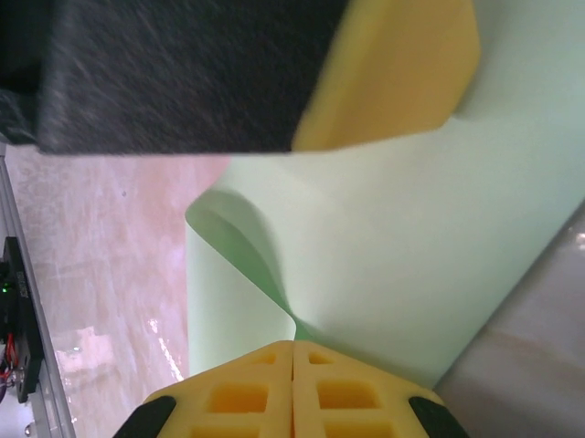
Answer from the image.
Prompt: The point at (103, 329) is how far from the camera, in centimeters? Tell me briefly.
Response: Measured from the camera, the point at (103, 329) is 21.4 centimeters away.

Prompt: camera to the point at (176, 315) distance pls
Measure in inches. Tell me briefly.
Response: The point at (176, 315) appears at a camera distance of 6.1 inches.

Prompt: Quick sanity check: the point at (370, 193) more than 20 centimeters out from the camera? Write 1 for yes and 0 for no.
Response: 0

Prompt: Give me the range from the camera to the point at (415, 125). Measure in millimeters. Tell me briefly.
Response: Seen from the camera, the point at (415, 125) lies at a depth of 65 millimeters.

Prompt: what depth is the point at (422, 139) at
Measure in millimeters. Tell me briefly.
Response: The point at (422, 139) has a depth from the camera of 83 millimeters.

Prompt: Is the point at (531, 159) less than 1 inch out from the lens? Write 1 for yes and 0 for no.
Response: 0

